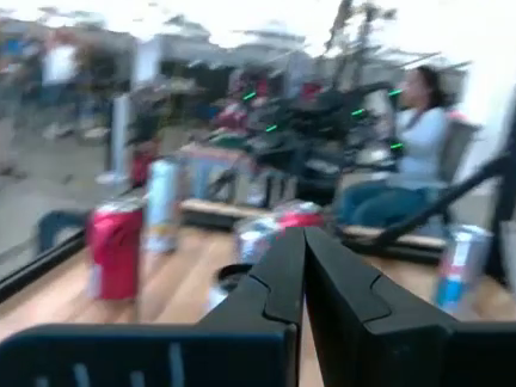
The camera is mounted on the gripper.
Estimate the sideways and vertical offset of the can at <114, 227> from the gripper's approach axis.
left 19.5 centimetres, down 15.7 centimetres
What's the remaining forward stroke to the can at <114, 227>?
31.4 centimetres
